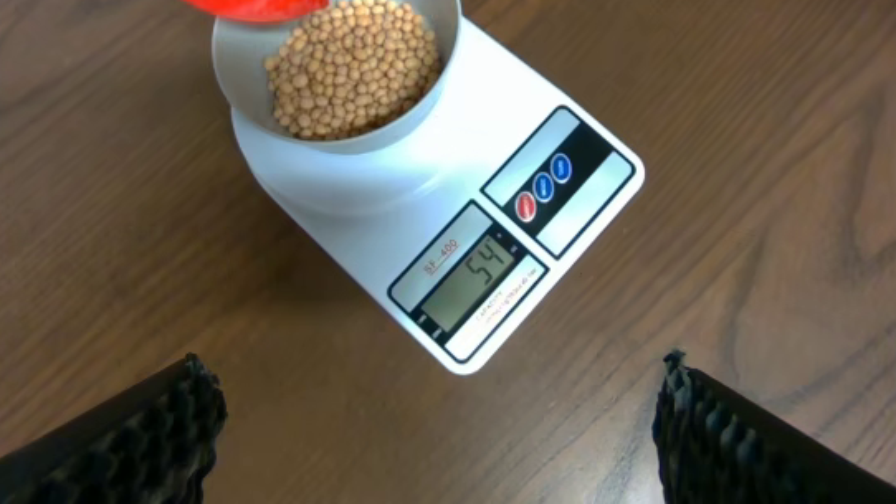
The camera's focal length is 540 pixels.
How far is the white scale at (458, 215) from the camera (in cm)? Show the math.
Physical size ≈ 15.1 cm
Edges: (337, 260), (520, 61)
Size in the image = √((520 - 337)² + (260 - 61)²) = 270 px
Distance = focal length · physical size / size in the image = 540 · 15.1 / 270 = 30.2 cm
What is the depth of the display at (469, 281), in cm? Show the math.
Physical size ≈ 5.2 cm
Edges: (433, 320), (502, 247)
Size in the image = √((502 - 433)² + (320 - 247)²) = 100 px
Distance = focal length · physical size / size in the image = 540 · 5.2 / 100 = 28.1 cm
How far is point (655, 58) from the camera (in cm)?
32.2
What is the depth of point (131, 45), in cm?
36.1
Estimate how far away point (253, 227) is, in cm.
31.9
